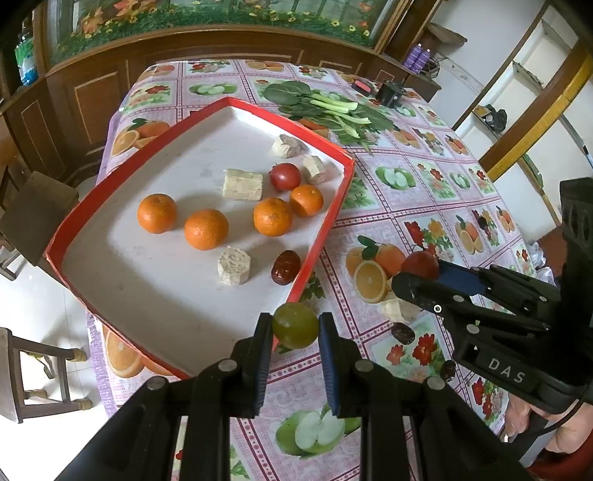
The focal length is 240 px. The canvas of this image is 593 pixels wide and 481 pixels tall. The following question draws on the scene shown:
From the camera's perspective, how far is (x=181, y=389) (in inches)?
2.41

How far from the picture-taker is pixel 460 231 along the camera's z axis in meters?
0.342

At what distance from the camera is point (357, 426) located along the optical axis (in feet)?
0.526

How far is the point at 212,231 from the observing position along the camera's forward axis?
17.4cm

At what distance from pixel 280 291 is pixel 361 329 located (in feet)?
0.286

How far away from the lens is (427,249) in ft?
0.953

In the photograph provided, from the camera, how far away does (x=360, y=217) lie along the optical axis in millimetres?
279

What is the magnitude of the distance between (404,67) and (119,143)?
65.30 inches

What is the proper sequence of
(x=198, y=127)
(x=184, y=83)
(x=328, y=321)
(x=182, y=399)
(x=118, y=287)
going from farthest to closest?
(x=184, y=83) > (x=198, y=127) > (x=118, y=287) > (x=328, y=321) > (x=182, y=399)

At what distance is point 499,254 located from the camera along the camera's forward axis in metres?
0.364

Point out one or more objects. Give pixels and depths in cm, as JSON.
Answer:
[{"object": "green grape", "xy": [295, 325], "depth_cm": 10.5}, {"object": "red-rimmed white tray", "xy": [325, 231], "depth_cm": 21.3}, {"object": "dried date", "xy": [285, 266], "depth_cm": 19.3}, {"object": "red tomato", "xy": [285, 176], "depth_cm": 23.4}]

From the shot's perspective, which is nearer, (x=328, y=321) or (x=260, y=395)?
(x=260, y=395)

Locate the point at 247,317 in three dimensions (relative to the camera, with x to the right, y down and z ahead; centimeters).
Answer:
(-3.9, 6.0, 17.8)

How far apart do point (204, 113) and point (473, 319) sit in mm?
333

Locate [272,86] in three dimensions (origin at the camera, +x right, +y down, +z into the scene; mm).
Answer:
(-41, -276, 363)

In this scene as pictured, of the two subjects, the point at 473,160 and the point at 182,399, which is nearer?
the point at 182,399

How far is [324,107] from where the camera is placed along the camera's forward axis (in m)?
0.374

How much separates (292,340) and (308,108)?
36.3cm
